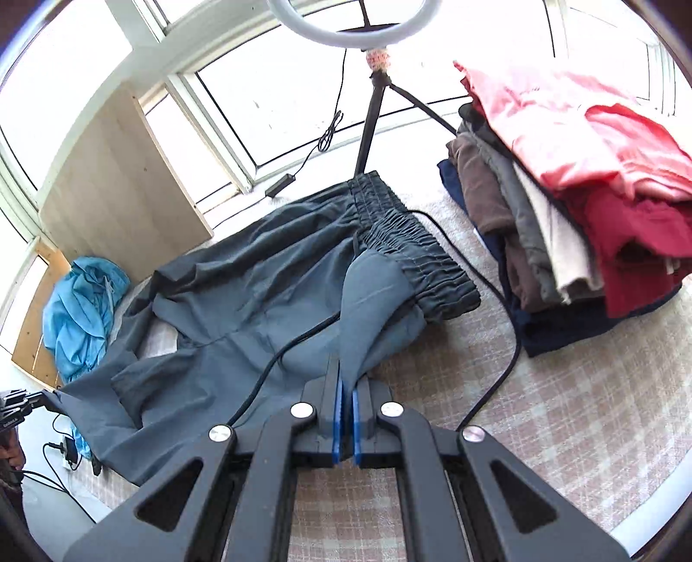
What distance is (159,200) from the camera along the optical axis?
1.369ft

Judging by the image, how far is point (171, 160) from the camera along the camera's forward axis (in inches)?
19.07

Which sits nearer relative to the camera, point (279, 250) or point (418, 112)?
point (279, 250)

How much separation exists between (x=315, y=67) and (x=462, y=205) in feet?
1.436

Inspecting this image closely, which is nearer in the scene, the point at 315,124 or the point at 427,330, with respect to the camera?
the point at 427,330

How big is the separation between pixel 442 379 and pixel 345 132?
53.4 centimetres

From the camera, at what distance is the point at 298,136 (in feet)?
1.737

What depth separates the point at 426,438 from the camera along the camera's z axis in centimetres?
6.1

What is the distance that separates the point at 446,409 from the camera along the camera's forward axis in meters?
0.186

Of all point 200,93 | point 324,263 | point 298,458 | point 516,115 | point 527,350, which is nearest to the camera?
point 298,458

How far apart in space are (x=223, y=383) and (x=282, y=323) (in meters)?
0.097

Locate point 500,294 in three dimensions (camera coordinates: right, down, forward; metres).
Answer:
(0.142, 0.006, 0.222)

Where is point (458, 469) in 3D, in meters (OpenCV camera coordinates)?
(0.030, 0.050, 0.056)

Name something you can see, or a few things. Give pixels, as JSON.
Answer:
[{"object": "elastic waistband", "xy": [414, 255]}]

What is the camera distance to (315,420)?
7.3 centimetres

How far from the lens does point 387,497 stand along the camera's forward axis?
0.517ft

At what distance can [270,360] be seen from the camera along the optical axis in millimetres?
243

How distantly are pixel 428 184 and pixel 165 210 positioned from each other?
1.627 feet
